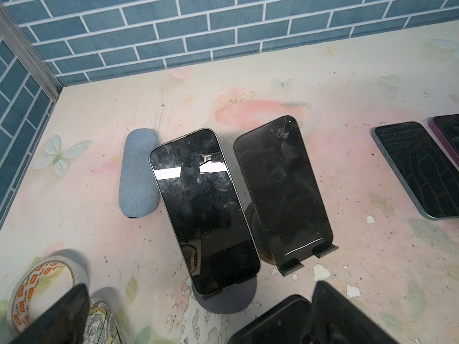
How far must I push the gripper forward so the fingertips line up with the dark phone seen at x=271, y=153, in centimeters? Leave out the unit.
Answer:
15.1
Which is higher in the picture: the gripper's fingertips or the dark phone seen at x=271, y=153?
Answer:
the dark phone seen at x=271, y=153
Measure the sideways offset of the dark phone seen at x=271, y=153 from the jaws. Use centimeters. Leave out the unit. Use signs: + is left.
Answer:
-7.8
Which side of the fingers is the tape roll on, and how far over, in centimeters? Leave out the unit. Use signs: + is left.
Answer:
+22.4
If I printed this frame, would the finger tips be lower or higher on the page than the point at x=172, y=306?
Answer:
higher
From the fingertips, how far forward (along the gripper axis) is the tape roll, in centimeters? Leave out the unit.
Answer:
11.1
